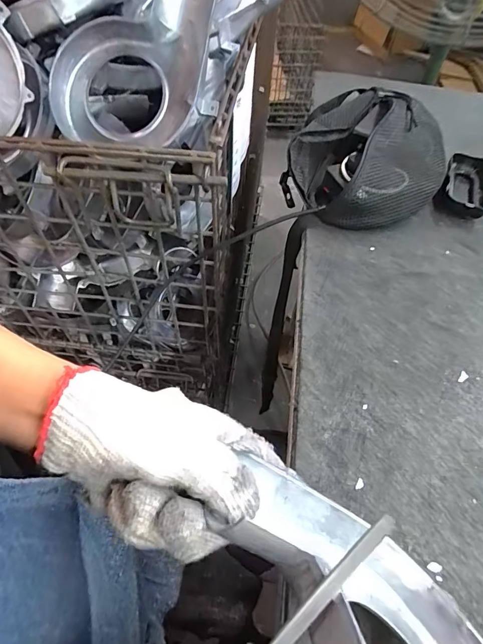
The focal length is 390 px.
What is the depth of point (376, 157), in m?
0.46
